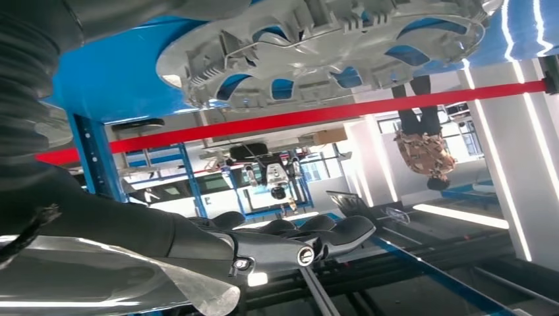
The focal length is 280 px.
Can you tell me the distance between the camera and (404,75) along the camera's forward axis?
1.666 ft

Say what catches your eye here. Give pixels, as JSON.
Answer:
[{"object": "wheel cover", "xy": [329, 45]}]

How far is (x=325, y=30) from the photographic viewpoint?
0.772 feet
